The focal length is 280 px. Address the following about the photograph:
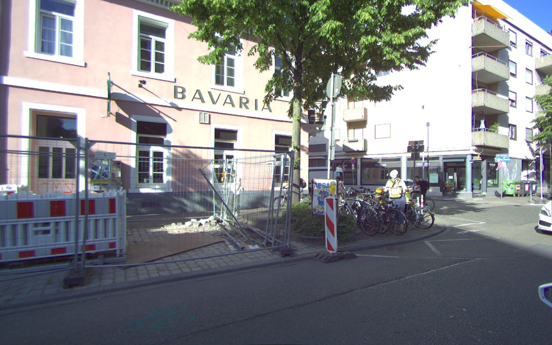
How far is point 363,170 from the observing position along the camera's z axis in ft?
98.4

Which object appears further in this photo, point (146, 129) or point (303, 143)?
point (303, 143)

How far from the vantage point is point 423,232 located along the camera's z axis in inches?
316

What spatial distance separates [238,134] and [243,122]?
0.56 metres

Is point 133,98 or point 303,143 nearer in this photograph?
point 133,98

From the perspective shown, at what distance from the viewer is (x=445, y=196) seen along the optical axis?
71.3 feet

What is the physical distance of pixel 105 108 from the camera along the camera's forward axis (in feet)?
32.9

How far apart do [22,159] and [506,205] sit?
2186 centimetres

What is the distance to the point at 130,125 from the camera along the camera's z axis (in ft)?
34.6

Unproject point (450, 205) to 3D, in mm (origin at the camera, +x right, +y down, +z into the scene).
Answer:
(9577, 1629, 15687)

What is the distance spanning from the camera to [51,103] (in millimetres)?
9343

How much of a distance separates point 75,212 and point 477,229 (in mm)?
10083

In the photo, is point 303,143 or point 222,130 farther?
point 303,143

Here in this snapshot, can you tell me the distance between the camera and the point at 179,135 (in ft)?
37.5

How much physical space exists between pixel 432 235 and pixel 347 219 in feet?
8.45

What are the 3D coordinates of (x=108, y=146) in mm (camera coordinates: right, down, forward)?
(-6092, -976, 10190)

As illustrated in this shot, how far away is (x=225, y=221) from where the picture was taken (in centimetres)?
854

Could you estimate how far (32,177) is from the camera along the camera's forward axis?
9.62 meters

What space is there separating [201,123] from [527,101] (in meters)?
33.9

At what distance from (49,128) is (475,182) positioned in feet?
98.5

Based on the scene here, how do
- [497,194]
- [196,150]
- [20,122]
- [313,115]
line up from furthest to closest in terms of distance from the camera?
[497,194], [313,115], [196,150], [20,122]

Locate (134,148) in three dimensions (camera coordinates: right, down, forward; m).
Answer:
(-5.45, -0.96, 10.75)

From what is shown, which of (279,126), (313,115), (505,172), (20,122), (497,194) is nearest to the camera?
(20,122)
